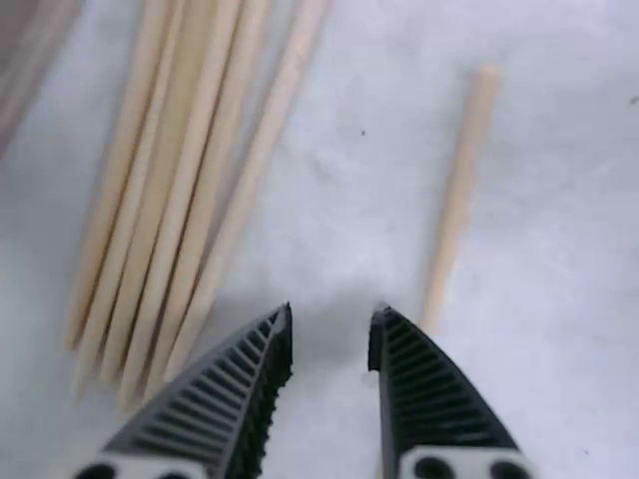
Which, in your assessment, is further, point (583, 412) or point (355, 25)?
point (583, 412)

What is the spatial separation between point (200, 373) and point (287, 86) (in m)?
0.068

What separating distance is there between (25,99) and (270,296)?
79 millimetres

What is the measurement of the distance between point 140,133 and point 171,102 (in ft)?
0.040

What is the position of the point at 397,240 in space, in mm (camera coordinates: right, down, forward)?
(22, 0, 123)

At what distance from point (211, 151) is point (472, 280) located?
0.079 meters

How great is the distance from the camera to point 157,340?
140mm

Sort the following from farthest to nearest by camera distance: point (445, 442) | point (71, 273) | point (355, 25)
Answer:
1. point (71, 273)
2. point (355, 25)
3. point (445, 442)

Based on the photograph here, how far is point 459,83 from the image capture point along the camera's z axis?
107 millimetres

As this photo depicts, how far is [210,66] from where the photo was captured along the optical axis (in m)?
0.104

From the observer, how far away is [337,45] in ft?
0.341

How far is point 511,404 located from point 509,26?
0.365ft

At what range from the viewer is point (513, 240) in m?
0.122

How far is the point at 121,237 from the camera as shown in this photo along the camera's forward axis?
122 mm

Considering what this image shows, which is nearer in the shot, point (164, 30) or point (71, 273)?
point (164, 30)

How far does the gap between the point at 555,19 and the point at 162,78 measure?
0.297 ft

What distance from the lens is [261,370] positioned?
10.3cm

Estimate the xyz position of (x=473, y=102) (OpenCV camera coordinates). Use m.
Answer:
(0.037, -0.033, 0.108)

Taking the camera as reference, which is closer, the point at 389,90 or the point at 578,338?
the point at 389,90

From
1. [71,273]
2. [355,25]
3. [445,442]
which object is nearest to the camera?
[445,442]

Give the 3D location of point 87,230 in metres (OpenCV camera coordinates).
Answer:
(-0.063, -0.003, 0.124)

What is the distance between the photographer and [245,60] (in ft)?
0.342

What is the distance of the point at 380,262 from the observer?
4.98 inches
